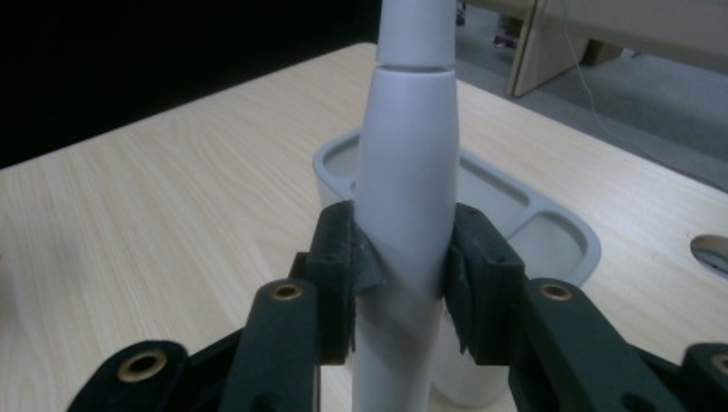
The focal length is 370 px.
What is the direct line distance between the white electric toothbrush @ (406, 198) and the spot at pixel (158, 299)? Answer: Roughly 0.270 m.
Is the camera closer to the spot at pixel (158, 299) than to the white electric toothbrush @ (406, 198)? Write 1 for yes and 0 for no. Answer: 0
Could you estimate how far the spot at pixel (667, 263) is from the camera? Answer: Roughly 0.291 m.
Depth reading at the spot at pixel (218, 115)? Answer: Roughly 0.469 m.
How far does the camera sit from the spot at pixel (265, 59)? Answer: Roughly 0.656 m.
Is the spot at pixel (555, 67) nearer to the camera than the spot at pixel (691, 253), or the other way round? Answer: The spot at pixel (691, 253).
